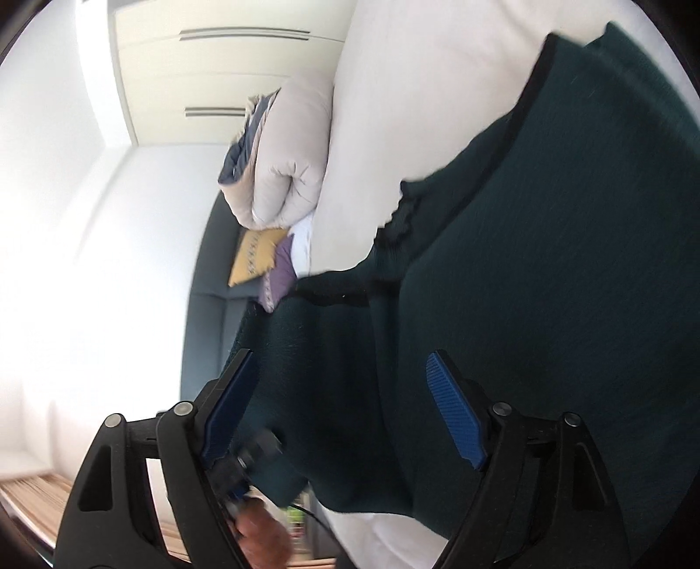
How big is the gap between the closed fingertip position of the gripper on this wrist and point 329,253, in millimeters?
567

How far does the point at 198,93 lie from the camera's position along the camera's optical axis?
1.566 m

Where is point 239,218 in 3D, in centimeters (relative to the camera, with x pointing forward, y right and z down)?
(132.6, -54.1, -32.8)

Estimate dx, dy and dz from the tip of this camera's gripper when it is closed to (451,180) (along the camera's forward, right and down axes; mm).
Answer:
(56, 82, -113)

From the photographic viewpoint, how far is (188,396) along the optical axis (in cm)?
129.5

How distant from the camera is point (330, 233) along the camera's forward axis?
0.690m

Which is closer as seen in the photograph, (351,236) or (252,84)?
(351,236)

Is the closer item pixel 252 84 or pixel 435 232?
pixel 435 232

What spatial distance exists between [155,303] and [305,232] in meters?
1.213

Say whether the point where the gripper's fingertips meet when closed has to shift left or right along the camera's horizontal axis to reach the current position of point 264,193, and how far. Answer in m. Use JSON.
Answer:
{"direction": "left", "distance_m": 0.331}

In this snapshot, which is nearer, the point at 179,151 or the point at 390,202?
the point at 390,202

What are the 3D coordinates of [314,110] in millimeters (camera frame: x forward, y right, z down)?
(942, -115, -694)

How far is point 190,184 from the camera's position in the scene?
1882mm

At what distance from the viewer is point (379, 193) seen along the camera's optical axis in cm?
34.6

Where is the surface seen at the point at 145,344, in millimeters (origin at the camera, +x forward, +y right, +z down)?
(1410, -1303, 422)

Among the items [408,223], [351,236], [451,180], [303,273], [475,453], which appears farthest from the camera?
[303,273]

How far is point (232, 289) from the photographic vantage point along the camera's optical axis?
1531 millimetres

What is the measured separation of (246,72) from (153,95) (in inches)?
33.98

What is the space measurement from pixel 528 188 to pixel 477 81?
10.3 cm

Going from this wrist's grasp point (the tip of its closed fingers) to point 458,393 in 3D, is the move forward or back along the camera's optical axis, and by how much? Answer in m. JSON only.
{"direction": "back", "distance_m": 0.046}

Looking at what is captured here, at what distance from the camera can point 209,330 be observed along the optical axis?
1.448 m

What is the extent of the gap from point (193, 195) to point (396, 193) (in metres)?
2.096

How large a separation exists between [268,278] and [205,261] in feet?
1.951

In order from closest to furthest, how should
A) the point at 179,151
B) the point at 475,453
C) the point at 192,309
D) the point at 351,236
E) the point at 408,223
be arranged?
the point at 475,453, the point at 408,223, the point at 351,236, the point at 192,309, the point at 179,151

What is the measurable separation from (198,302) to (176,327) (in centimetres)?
27.8

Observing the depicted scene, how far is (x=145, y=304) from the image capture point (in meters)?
1.493

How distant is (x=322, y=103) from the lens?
965mm
